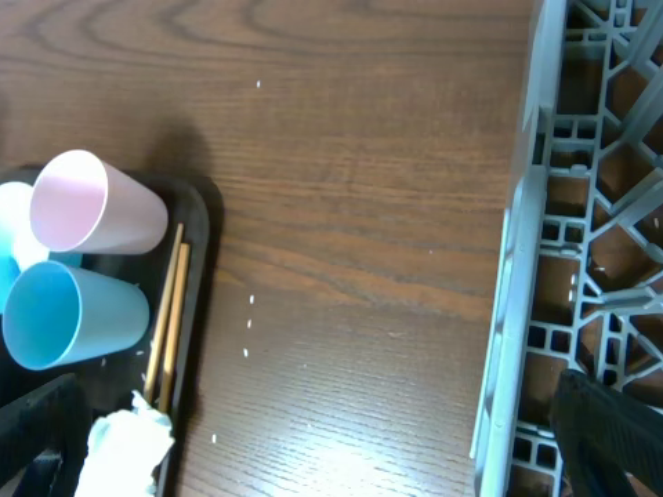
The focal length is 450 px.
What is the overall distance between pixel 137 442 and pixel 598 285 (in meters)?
0.340

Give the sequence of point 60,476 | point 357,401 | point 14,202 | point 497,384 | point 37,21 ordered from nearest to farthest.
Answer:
point 60,476 < point 497,384 < point 357,401 < point 14,202 < point 37,21

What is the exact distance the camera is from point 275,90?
0.383 metres

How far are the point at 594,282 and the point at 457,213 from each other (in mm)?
95

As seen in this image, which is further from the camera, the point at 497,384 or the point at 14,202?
the point at 14,202

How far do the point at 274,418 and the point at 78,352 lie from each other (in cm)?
14.8

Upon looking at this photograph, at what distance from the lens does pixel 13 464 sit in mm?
66

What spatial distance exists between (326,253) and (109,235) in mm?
162

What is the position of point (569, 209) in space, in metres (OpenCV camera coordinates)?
(0.150, -0.025, 0.284)

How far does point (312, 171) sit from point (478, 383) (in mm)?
198

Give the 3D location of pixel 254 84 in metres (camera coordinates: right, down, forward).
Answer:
(-0.067, -0.144, 0.391)

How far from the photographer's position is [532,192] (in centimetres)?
20.8

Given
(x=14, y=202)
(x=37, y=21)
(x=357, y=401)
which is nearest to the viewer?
(x=357, y=401)

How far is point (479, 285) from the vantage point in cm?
30.5

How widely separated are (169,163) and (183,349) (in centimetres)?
16.9

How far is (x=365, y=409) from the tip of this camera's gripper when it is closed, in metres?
0.237

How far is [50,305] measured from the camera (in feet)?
1.139

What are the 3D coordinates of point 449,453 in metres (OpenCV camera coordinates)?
(0.077, 0.135, 0.295)

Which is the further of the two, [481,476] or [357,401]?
[357,401]

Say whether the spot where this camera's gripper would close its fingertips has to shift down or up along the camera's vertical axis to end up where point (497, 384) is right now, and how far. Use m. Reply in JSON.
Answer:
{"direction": "down", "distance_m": 0.026}

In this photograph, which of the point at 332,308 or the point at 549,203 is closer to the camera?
the point at 549,203

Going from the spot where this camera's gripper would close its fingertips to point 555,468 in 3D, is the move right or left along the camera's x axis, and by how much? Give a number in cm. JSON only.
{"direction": "right", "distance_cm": 4.6}

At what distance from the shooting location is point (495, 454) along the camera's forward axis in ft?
0.637

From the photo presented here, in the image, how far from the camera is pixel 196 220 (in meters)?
0.378

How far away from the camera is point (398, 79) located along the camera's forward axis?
34.8 cm

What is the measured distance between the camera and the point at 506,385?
19.8 centimetres

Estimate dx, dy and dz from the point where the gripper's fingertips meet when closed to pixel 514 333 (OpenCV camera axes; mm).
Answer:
(84, 4, 107)
